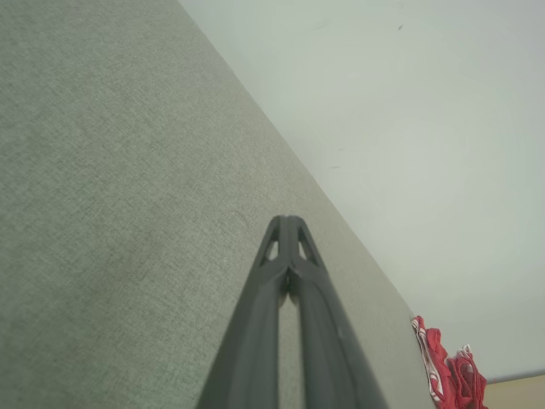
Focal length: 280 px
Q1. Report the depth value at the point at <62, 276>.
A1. 0.124 m.

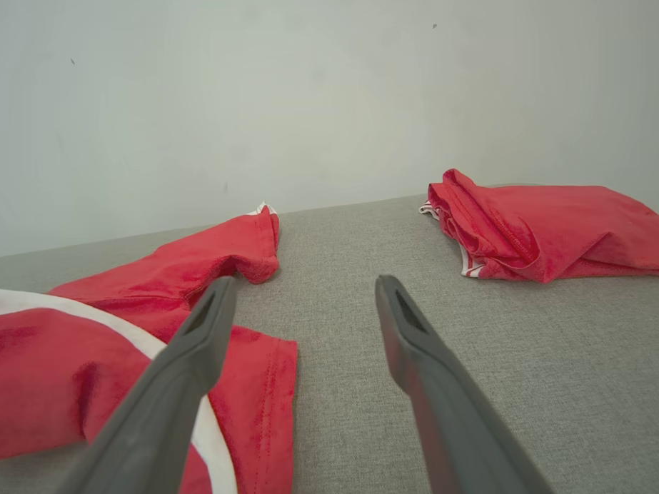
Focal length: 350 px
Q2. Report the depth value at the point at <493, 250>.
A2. 0.277 m.

